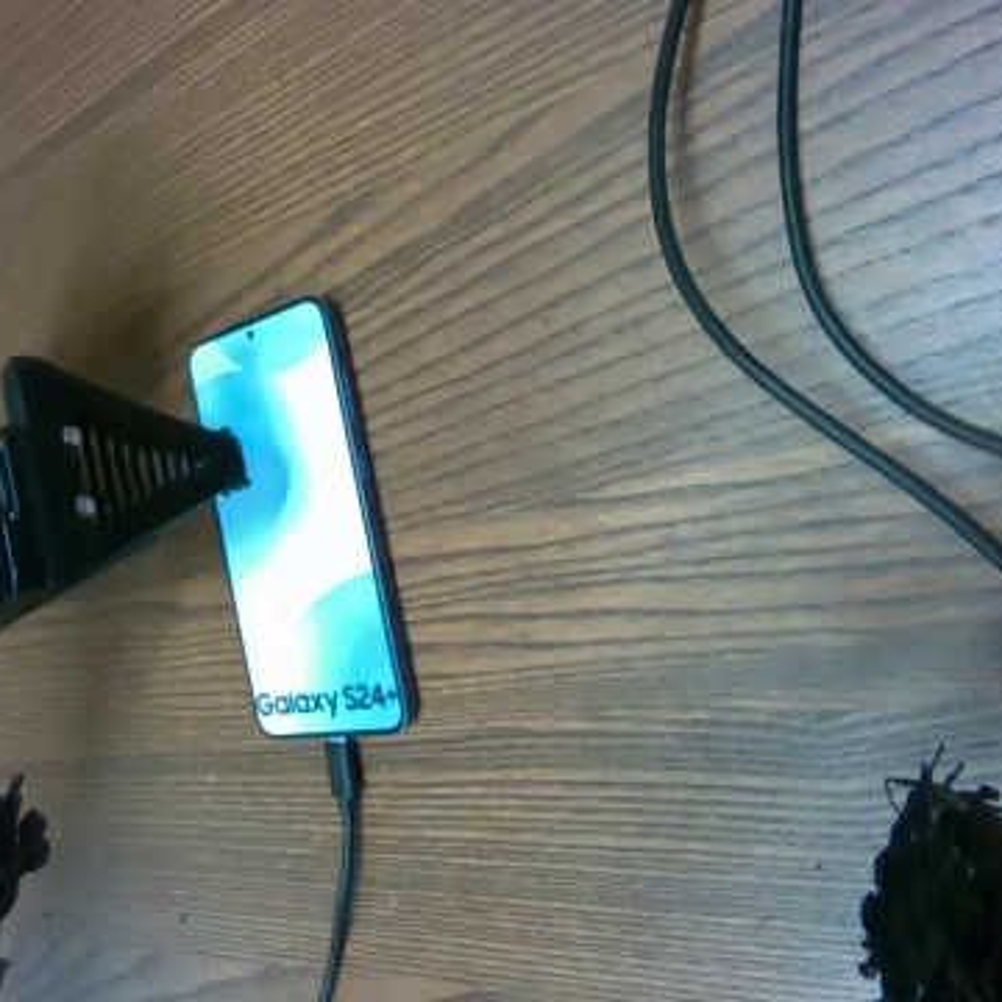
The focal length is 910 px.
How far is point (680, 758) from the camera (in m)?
0.27
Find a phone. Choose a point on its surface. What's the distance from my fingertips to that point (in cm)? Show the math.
Where the fingertips would meet: at (453, 828), depth ≈ 9.5 cm
Phone: at (301, 524), depth ≈ 33.4 cm
Forward = object depth - fingertip depth = 33.4 - 9.5 = 23.9 cm
Right of the fingertips ≈ -5.7 cm
Down from the fingertips ≈ -2.5 cm
Straight-line distance = √(forward² + right² + down²) = √(23.9² + (-5.7)² + (-2.5)²) = 24.7 cm
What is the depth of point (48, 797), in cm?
44.7
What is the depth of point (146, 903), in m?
0.41
